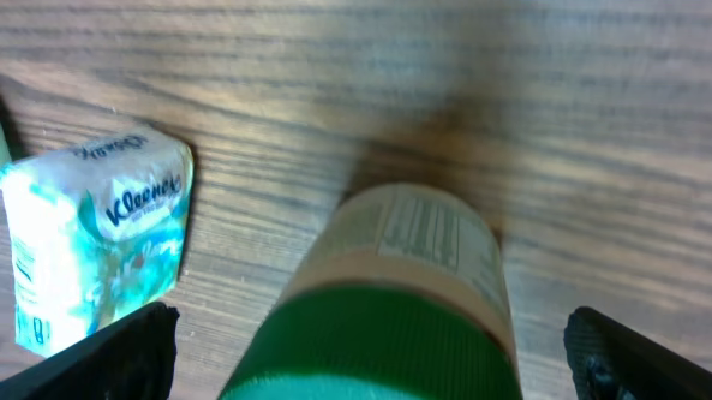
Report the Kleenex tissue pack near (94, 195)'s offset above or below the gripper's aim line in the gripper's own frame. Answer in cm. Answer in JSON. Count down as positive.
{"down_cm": -2.1}
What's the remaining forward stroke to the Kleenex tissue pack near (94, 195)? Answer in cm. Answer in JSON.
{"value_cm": 2.7}
